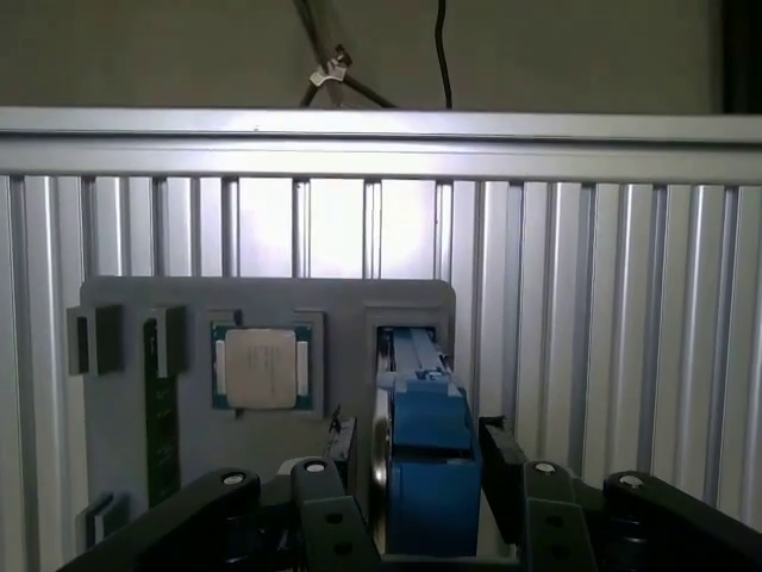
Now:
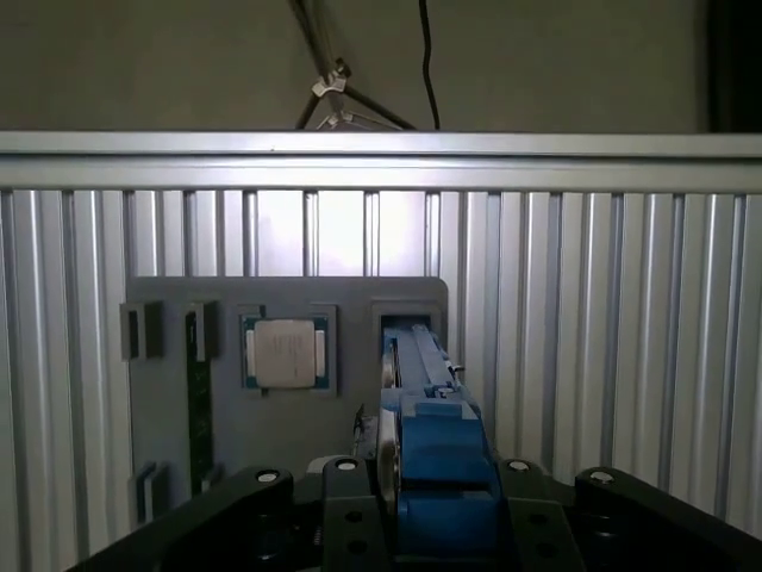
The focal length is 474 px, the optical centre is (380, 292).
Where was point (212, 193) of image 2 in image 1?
[186, 181]
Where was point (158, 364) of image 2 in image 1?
[116, 379]
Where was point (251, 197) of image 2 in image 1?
[232, 185]
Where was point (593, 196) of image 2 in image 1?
[631, 187]
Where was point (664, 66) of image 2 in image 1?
[679, 60]
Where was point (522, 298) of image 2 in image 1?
[547, 307]
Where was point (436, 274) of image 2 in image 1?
[447, 279]
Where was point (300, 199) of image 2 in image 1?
[289, 188]
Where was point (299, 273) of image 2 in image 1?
[287, 274]
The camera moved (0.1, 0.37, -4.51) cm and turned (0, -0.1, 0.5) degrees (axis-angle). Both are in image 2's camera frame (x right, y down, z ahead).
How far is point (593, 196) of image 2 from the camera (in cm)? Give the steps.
Match in image 1: (631, 187)
Lens distortion: small
Corrected for the turn = (631, 187) rotated by (0, 0.1, -0.5) degrees = (631, 185)
Shift in x = 631 − 593 = 38 px
Pixels from centre = 631 − 380 = 251 px
Depth = (focal length × move right − pixels from centre × move ahead) ÷ shift = (474 × 0.1 − 251 × (-4.51)) ÷ 38 = (47.4 − (-1132.01)) ÷ 38 = 1179.41 ÷ 38 = 31.0 cm
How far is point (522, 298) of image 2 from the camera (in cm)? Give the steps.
Match in image 1: (547, 307)
Lens distortion: small
Corrected for the turn = (547, 307) rotated by (0, 0.1, -0.5) degrees = (548, 306)
Shift in x = 548 − 522 = 26 px
Pixels from centre = 548 − 380 = 168 px
Depth = (focal length × move right − pixels from centre × move ahead) ÷ shift = (474 × 0.1 − 168 × (-4.51)) ÷ 26 = (47.4 − (-757.68)) ÷ 26 = 805.08 ÷ 26 = 31.0 cm
